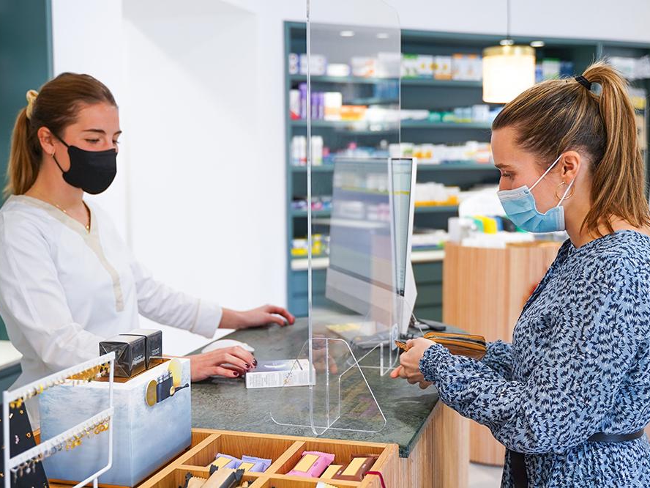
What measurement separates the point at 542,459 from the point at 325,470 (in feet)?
1.51

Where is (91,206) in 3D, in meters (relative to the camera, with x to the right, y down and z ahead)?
(-0.75, -0.12, 2.47)

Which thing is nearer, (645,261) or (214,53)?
(645,261)

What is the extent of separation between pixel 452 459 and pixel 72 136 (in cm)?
150

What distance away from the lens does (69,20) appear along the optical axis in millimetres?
3622

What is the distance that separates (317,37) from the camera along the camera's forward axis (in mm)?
1886

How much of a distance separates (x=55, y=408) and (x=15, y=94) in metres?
2.51

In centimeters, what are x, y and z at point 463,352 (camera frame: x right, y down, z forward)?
(37, 29, 207)

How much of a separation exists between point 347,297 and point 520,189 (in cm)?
64

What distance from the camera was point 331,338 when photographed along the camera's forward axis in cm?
186

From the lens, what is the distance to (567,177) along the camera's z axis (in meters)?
1.58

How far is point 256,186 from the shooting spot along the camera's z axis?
559cm

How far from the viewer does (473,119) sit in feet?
21.4

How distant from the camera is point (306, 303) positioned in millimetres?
5879

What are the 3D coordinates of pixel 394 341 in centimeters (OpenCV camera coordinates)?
(20, 28, 224)

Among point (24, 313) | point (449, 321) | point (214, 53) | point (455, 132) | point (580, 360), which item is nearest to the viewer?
point (580, 360)

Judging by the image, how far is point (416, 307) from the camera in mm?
6126

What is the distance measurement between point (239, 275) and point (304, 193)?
3.52ft

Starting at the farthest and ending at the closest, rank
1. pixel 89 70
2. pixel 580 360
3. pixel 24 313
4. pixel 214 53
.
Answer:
pixel 214 53 > pixel 89 70 > pixel 24 313 > pixel 580 360

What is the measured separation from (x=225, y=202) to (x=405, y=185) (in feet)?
11.6

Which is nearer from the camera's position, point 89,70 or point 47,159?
point 47,159

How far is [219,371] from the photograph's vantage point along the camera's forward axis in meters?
2.17

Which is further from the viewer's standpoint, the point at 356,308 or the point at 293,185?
the point at 293,185
